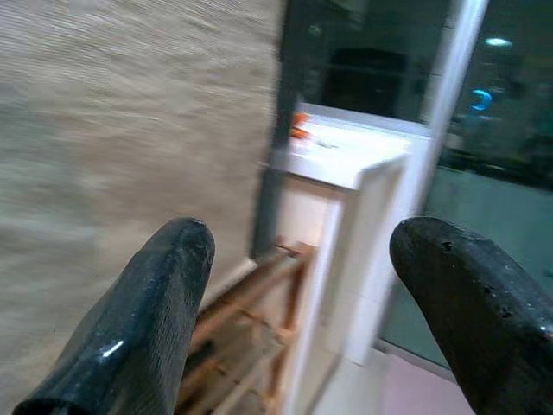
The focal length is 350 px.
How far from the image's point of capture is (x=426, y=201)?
110.0 cm

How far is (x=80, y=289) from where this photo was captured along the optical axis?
0.236 m

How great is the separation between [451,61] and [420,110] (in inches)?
5.84

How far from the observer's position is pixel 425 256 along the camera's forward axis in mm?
82

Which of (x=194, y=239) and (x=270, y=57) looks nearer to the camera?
(x=194, y=239)

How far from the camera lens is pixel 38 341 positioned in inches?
8.66

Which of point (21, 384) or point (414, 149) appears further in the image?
point (414, 149)

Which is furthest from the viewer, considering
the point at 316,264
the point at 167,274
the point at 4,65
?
the point at 316,264

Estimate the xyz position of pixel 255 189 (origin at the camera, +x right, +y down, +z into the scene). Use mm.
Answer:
(-25, -18, 418)

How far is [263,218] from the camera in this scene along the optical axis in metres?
0.469

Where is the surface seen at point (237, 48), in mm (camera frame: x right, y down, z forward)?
(-36, -143, 316)

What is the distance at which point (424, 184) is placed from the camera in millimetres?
1006

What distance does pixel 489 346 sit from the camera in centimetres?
6.3

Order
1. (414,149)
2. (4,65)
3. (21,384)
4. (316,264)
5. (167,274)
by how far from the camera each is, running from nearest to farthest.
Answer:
1. (167,274)
2. (4,65)
3. (21,384)
4. (316,264)
5. (414,149)

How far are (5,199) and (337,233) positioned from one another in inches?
20.51

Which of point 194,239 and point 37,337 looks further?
point 37,337

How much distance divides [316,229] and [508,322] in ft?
1.906

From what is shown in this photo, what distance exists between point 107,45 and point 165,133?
7.2cm

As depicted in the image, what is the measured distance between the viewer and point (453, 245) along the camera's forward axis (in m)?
0.073

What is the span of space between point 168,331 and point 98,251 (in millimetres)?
204

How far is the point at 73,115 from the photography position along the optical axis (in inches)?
8.07

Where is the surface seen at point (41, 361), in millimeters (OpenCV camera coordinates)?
(-152, 102, 225)
